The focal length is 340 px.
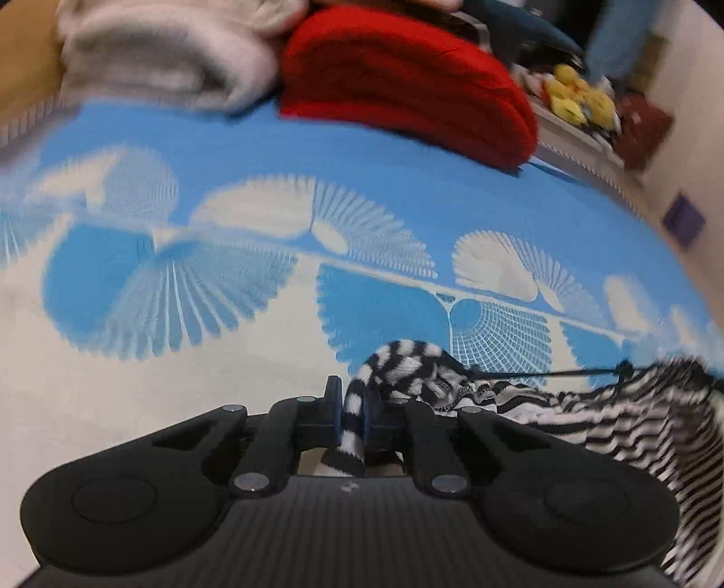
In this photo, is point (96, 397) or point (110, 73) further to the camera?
point (110, 73)

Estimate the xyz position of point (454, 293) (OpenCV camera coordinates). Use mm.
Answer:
(112, -8, 364)

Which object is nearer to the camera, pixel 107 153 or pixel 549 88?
pixel 107 153

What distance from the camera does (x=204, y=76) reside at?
48.3 centimetres

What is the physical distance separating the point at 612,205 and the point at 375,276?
1056 millimetres

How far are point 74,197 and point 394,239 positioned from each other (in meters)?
0.43

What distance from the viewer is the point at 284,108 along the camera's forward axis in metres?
0.59

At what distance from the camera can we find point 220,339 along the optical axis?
254mm

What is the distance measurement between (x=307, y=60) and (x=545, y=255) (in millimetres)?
543

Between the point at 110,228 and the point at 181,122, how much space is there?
30.9cm

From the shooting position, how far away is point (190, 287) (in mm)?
278

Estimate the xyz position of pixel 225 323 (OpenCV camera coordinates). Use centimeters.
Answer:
(-10.6, 1.9, 26.5)

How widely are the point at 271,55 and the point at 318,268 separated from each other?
0.51 meters

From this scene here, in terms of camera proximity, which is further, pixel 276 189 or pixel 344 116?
pixel 344 116

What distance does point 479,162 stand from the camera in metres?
0.68

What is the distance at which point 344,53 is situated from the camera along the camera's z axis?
48.8cm

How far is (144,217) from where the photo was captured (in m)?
0.32

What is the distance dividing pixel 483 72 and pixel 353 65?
250mm

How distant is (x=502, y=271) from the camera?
42.0 cm

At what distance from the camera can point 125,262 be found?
27.4cm

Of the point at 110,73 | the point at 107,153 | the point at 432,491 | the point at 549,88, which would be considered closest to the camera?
the point at 432,491

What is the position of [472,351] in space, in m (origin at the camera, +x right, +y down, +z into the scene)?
(0.118, 0.050, 0.315)

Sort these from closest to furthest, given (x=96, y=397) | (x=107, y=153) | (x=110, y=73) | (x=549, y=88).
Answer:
1. (x=96, y=397)
2. (x=107, y=153)
3. (x=110, y=73)
4. (x=549, y=88)
